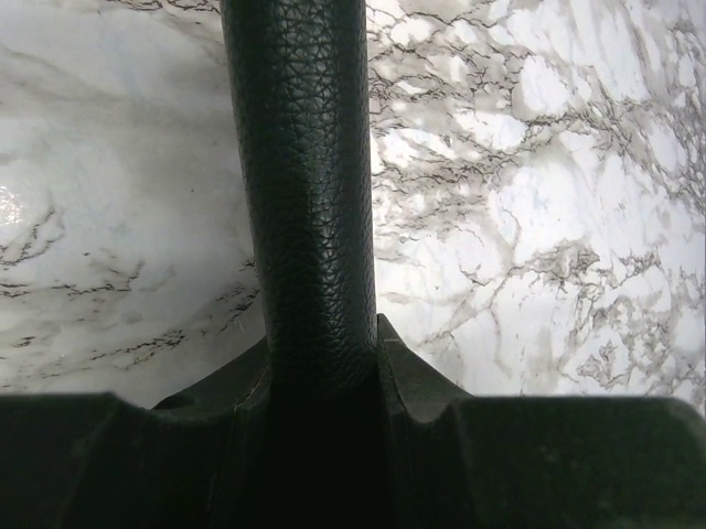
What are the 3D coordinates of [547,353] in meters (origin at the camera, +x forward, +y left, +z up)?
(0.325, -0.145, -0.063)

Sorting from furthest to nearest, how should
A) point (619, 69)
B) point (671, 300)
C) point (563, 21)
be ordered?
point (671, 300) → point (619, 69) → point (563, 21)

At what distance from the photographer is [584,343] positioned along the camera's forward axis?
35.8cm

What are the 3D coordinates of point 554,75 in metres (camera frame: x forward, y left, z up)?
(0.329, -0.153, 0.150)

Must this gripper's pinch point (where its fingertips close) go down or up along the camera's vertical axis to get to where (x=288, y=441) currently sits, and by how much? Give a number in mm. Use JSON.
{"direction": "down", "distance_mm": 21}

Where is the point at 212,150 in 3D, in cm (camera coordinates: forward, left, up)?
(17.3, 5.8, 4.8)

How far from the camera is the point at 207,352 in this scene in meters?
0.173

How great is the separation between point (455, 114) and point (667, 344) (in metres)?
0.399

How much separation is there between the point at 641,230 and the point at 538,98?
0.209 meters

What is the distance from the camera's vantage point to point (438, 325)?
0.253 metres

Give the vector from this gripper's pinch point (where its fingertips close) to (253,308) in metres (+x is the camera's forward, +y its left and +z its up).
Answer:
(0.035, 0.037, 0.002)

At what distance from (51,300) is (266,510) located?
0.352 ft

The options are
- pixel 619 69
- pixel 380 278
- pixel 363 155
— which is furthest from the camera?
pixel 619 69

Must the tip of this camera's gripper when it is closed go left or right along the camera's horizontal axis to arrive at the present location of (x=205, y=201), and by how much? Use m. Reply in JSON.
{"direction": "left", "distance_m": 0.053}

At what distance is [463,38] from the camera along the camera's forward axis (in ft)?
0.871

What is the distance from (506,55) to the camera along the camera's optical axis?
0.293m

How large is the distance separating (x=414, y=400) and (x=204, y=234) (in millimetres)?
124

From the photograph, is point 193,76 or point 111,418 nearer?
point 111,418

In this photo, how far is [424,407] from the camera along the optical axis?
0.072 m

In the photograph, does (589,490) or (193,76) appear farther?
(193,76)

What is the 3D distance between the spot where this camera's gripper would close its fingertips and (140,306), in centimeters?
7.3

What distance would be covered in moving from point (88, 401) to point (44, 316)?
13.2 centimetres

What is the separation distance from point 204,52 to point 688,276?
1.917 feet

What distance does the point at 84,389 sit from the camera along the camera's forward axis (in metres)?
0.147

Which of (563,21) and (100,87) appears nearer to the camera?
(100,87)

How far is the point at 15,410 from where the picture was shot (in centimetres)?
3.4

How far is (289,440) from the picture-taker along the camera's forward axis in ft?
0.326
